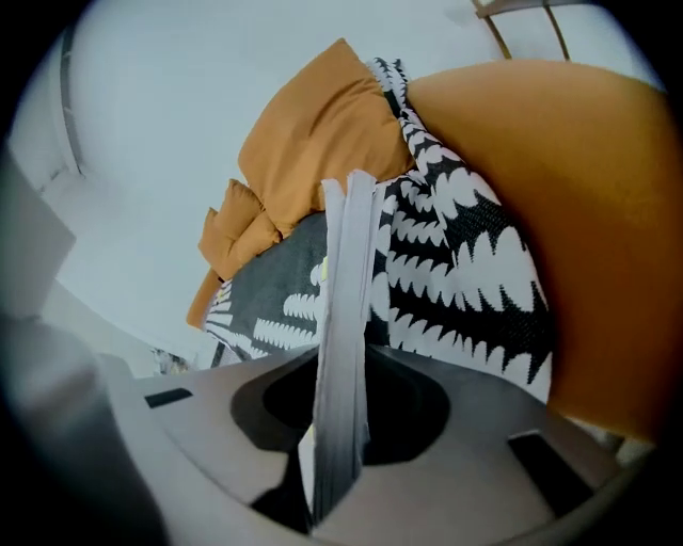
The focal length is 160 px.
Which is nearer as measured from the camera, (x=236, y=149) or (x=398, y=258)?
(x=398, y=258)

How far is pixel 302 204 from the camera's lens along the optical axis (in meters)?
0.437

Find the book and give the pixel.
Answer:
(347, 277)

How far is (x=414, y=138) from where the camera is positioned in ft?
0.607

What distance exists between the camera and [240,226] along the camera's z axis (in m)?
0.674

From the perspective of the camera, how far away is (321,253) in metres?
0.326

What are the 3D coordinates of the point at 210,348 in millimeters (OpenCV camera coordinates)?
(-1511, 922, 1392)

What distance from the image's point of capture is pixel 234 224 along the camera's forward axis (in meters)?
0.662

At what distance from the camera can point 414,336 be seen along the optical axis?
15.6cm

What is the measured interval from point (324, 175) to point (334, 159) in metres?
0.046

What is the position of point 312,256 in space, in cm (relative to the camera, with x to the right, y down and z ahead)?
(-7.0, -2.1, 34.1)

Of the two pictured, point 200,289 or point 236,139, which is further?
point 200,289

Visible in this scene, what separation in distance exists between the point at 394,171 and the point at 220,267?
46.91 inches

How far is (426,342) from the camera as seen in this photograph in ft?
0.474

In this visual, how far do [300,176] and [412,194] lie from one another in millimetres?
297

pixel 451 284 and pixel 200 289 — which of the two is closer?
pixel 451 284

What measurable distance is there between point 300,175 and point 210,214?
719 millimetres

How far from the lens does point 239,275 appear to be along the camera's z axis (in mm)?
792
